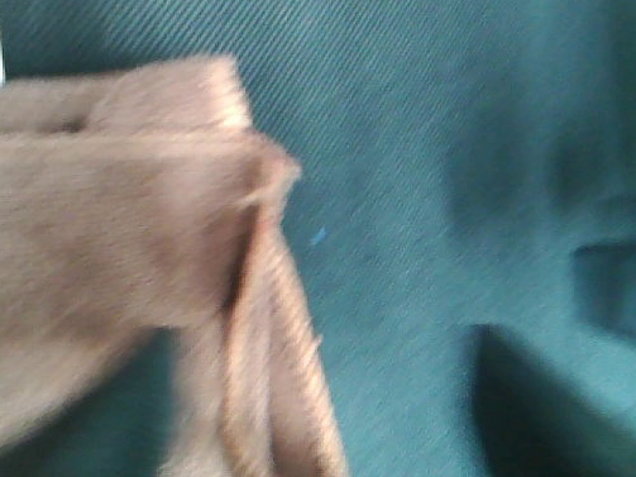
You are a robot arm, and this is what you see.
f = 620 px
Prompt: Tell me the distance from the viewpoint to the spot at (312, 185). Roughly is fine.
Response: 8 inches

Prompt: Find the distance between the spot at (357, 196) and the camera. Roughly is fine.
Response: 8 inches

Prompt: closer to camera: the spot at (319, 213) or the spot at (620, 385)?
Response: the spot at (319, 213)

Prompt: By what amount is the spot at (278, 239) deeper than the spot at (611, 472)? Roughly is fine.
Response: 4 inches

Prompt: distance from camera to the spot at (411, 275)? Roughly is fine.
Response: 9 inches

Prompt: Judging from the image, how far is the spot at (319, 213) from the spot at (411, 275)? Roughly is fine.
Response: 2 inches

